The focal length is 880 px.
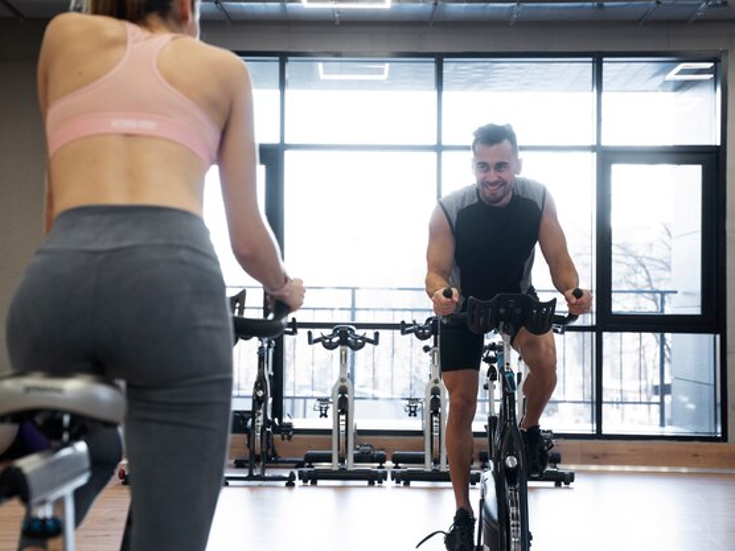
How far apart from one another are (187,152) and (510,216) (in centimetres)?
226

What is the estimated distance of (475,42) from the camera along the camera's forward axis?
22.4 ft

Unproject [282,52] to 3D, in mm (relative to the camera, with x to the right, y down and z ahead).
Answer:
(-666, -1745, 6835)

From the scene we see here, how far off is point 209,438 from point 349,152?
577cm

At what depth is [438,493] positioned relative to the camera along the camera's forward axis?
535 cm

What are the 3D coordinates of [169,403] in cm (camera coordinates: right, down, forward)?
(-27, 17, 119)

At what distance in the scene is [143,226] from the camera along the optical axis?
1193 millimetres

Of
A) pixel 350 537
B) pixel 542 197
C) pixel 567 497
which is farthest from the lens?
pixel 567 497

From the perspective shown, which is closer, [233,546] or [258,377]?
[233,546]

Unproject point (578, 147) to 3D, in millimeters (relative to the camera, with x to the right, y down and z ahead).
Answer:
(1618, -984, 6766)

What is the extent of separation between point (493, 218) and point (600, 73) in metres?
3.87

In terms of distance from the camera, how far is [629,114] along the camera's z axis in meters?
6.82

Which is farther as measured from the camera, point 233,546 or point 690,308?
point 690,308

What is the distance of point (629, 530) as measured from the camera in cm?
428

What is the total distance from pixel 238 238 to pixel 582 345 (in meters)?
5.94

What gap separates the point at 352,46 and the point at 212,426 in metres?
5.98

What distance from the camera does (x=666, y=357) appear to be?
6.92 metres

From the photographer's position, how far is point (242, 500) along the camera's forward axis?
5.03 m

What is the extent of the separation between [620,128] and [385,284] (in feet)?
8.13

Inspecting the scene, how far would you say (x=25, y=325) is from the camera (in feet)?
3.82

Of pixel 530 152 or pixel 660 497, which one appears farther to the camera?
pixel 530 152

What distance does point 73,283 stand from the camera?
3.76ft

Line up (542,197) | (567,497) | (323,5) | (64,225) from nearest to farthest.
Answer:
(64,225) < (542,197) < (567,497) < (323,5)
